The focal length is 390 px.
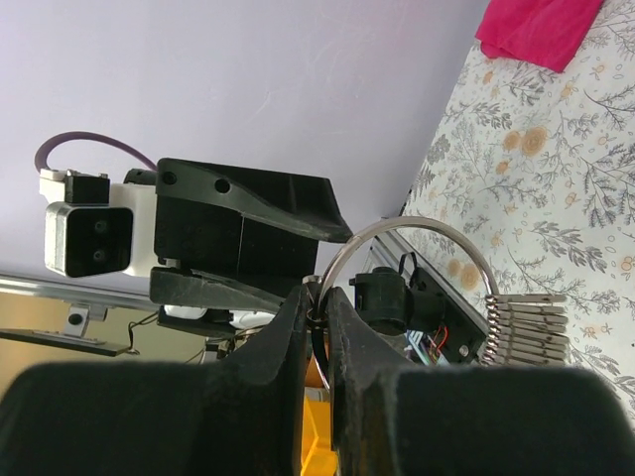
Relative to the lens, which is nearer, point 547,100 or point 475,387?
point 475,387

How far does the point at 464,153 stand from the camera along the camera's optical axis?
2.076 ft

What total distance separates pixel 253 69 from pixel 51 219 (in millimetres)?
563

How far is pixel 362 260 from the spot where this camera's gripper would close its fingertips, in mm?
753

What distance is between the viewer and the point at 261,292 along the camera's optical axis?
0.664ft

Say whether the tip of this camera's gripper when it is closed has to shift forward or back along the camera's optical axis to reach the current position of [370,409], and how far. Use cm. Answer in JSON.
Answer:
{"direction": "back", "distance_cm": 10.8}

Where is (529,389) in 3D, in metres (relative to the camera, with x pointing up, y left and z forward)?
(-0.012, -0.018, 0.033)

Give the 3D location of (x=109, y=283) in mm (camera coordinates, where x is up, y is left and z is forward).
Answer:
(-88, 459, 838)

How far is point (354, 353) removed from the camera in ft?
0.267

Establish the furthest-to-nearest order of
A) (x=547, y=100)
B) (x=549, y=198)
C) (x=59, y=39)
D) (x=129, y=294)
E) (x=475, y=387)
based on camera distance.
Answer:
(x=129, y=294), (x=59, y=39), (x=547, y=100), (x=549, y=198), (x=475, y=387)

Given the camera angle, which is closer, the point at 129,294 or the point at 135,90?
the point at 135,90

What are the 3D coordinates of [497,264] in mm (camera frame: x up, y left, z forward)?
(-29, -237, 519)

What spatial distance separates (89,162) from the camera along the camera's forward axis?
715 millimetres

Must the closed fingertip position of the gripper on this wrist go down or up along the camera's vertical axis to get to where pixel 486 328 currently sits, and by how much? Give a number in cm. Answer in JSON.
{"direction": "down", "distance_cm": 9.6}

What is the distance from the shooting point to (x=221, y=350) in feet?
2.409

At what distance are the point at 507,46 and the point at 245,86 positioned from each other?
428 mm

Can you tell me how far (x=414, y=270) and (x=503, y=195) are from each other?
0.666 feet

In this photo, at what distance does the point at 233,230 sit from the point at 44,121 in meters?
0.649

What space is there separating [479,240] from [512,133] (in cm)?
15.6

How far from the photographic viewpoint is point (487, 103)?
604mm

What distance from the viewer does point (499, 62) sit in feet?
1.953

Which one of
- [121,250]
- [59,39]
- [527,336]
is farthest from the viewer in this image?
[59,39]

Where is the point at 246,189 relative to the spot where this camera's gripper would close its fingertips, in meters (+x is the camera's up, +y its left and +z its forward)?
(0.046, 0.038, 0.050)

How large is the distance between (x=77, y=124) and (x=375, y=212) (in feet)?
1.945

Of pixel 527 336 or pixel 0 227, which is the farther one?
pixel 0 227

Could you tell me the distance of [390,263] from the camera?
789mm

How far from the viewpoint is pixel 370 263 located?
0.875 metres
